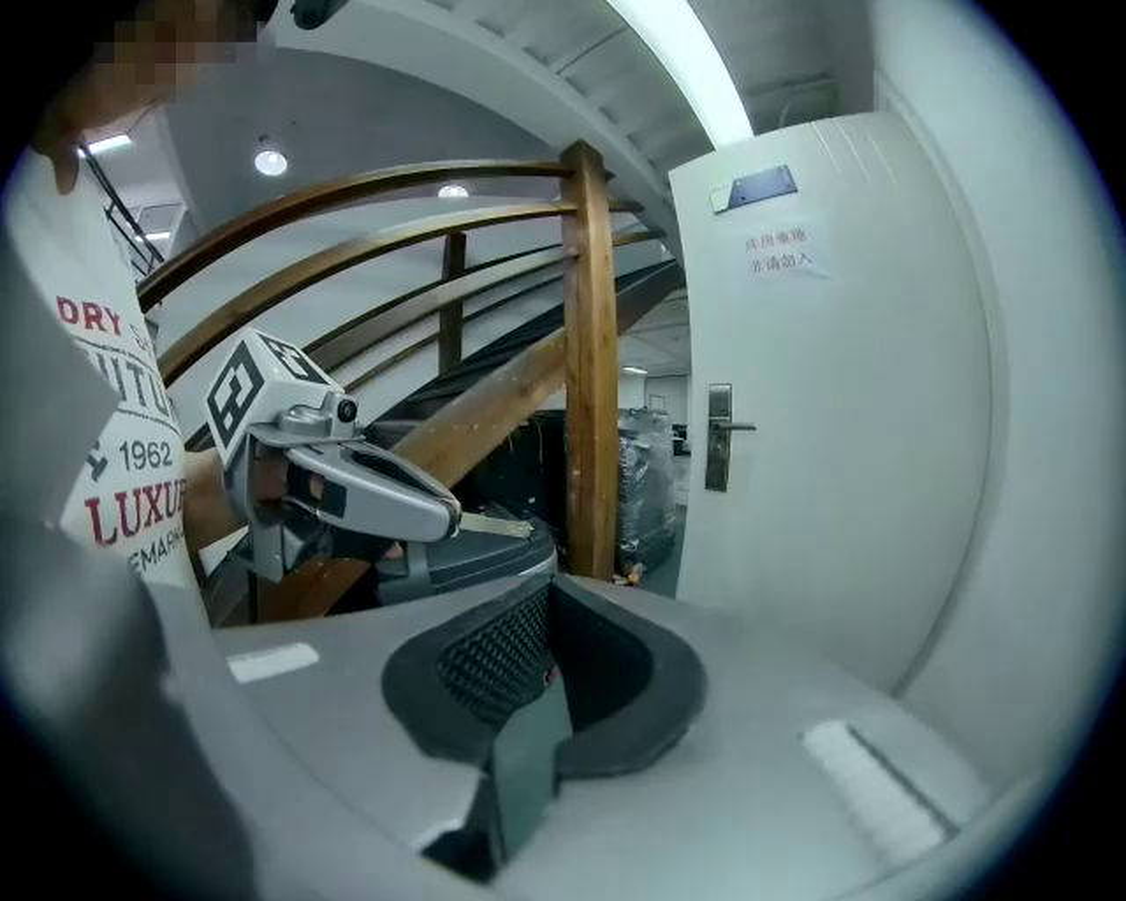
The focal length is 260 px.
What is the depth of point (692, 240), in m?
0.725
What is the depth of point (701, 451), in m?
0.827
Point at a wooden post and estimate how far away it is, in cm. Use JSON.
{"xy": [592, 351], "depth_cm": 95.1}
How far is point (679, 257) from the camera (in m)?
1.761
